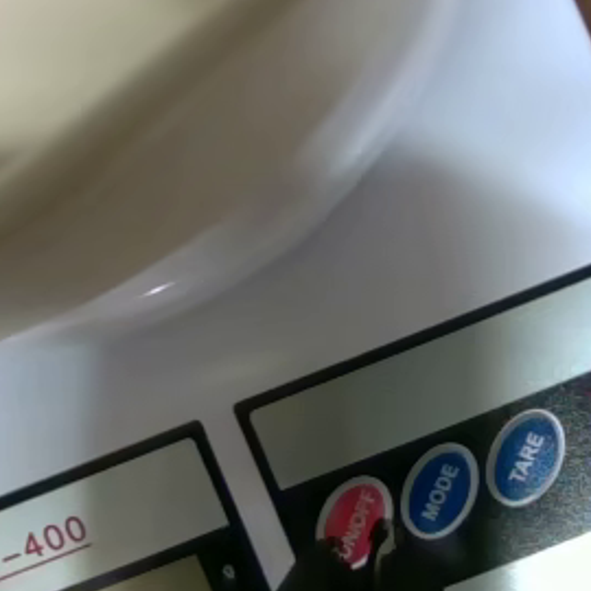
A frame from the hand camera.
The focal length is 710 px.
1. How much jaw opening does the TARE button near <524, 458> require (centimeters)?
Approximately 1.1cm.
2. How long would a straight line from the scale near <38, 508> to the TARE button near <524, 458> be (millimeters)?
~76mm
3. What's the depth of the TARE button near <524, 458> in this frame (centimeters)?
Roughly 11.0cm.
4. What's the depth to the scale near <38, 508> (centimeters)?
The camera is 11.0cm from the scale near <38, 508>.
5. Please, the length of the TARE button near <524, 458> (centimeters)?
close to 1.6cm
